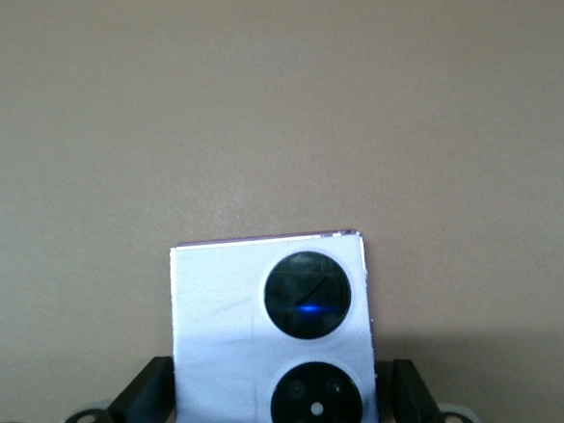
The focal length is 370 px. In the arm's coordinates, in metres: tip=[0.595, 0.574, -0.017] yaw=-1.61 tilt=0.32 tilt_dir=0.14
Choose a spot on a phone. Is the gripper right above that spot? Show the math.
Phone: at (275, 356)
Going straight down, the gripper lands at: (286, 368)
Offset right in the image ≈ -0.001 m
Offset up in the image ≈ 0.008 m
Image right, in the arm's axes = (cos(yaw), sin(yaw)) = (cos(-1.61), sin(-1.61)) = (-0.039, -0.999)
Image up, in the arm's axes = (-sin(yaw), cos(yaw)) = (0.999, -0.039)
Move = offset right · image right + offset up · image up = -0.001 · (-0.039, -0.999) + 0.008 · (0.999, -0.039) = (0.008, 0.001) m
New position = tip + move = (0.595, 0.574) + (0.008, 0.001) = (0.603, 0.575) m
Distance to move = √(0.008² + 0.001²) = 0.008 m
Lined up (within 0.02 m)? 0.008 < 0.02, so yes
